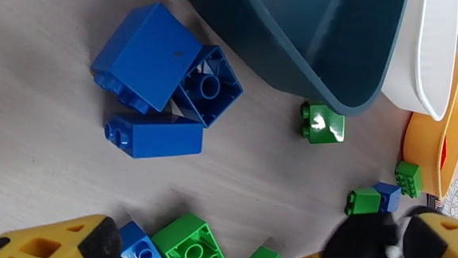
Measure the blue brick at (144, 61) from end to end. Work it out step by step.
True span ≈ 4.6 cm
Edges: (118, 98), (175, 19)
Span in the image = √((175 - 118)² + (98 - 19)²) = 97 px
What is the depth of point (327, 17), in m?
0.282
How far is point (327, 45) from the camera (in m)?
0.271
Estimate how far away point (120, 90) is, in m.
0.141
